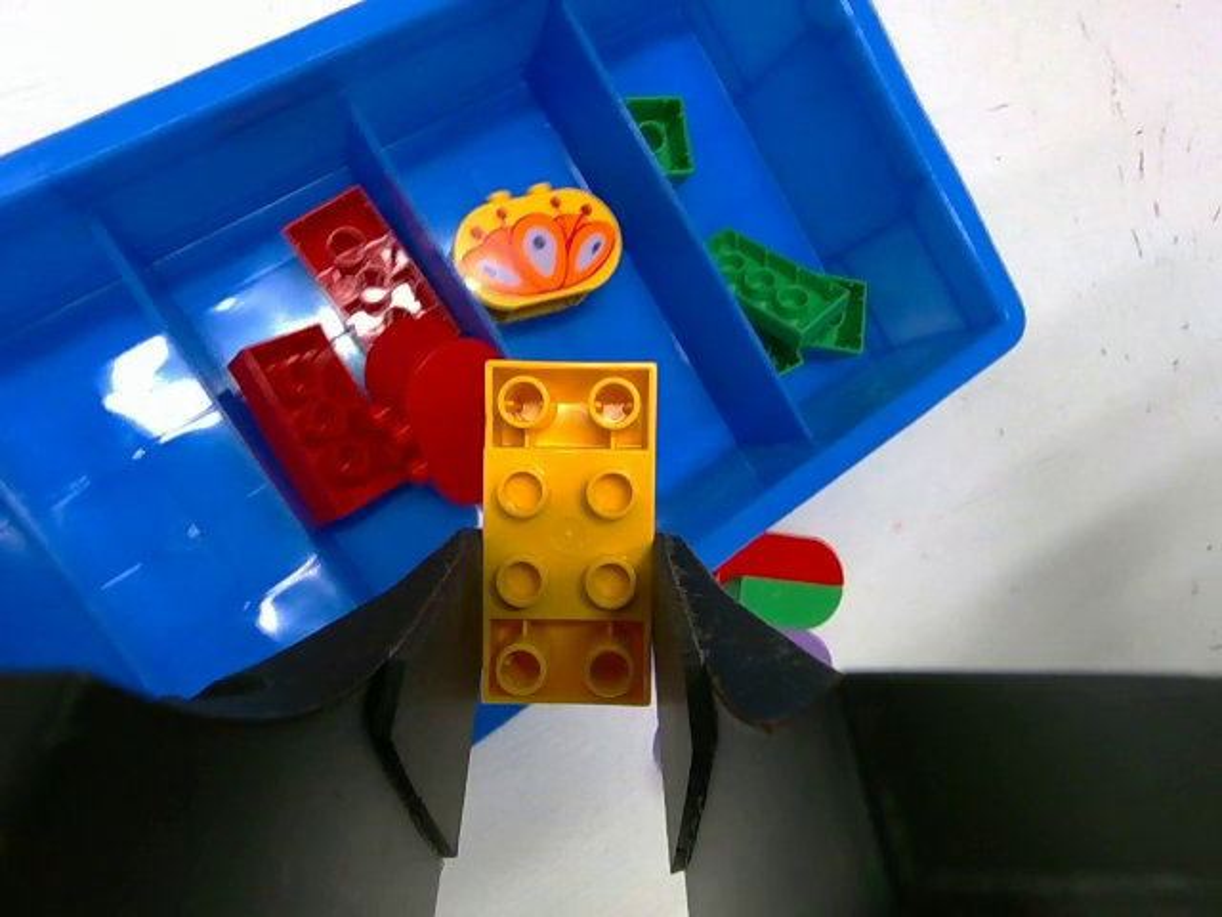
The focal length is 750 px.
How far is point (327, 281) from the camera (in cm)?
26.2
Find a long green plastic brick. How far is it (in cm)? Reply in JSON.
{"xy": [791, 300], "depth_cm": 30.4}
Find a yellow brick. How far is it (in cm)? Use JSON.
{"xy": [569, 425], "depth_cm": 14.4}
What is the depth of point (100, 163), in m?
0.193
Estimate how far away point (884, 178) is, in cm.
28.4
